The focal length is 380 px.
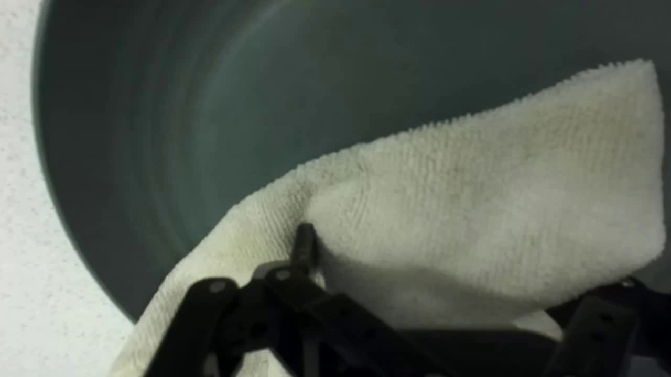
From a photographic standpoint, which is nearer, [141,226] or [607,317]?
[607,317]

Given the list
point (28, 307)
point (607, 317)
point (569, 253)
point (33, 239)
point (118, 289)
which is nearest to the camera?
point (607, 317)

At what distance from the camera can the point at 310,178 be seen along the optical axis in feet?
0.49

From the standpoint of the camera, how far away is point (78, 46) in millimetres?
110

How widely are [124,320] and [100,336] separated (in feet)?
0.09

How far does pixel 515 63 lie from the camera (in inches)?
4.97

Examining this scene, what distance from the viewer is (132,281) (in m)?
0.17

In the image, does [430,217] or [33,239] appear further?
[33,239]

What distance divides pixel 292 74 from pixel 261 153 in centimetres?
3.5

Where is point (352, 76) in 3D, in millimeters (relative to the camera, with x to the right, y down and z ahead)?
(5, -39, 133)

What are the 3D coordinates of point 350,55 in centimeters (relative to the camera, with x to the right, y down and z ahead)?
(0.5, -4.5, 13.0)

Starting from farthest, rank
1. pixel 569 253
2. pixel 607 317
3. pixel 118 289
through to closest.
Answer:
pixel 118 289 > pixel 569 253 > pixel 607 317

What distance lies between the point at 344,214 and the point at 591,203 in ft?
0.26

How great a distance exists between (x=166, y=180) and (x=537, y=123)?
0.14 metres

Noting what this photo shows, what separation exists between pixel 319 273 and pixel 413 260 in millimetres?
35

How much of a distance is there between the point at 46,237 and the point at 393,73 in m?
0.19

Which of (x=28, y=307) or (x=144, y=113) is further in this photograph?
(x=28, y=307)

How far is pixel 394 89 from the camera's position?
135 mm

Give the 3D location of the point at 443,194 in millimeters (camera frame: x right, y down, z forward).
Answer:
(37, 2, 133)

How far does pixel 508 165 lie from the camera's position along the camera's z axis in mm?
130

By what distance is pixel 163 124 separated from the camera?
0.478 ft

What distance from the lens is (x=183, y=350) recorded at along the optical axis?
3.38 inches

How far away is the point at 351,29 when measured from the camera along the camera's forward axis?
0.411 ft
